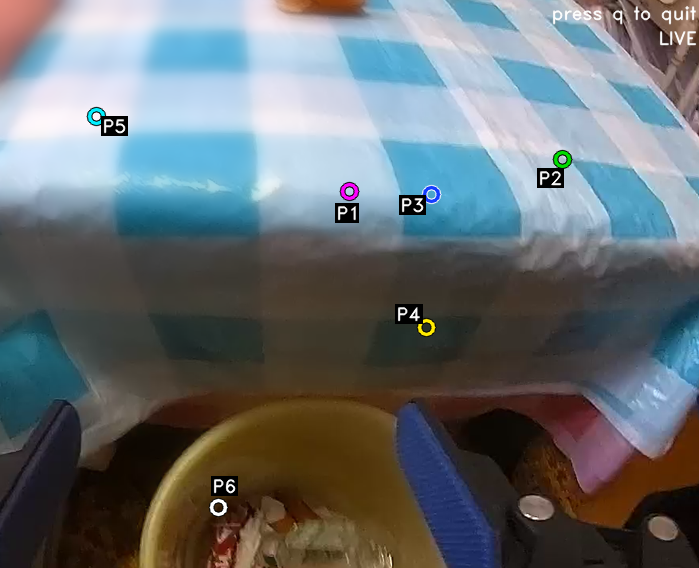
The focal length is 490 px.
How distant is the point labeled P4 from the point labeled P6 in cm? 31.8
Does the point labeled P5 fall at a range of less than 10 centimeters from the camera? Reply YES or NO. NO
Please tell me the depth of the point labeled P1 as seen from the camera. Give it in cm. 19.3
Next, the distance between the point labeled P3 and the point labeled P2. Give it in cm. 9.8
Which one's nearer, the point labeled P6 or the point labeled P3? point labeled P3
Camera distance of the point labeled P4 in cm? 25.1
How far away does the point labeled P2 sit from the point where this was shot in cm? 24.4
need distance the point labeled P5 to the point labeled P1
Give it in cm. 12.0
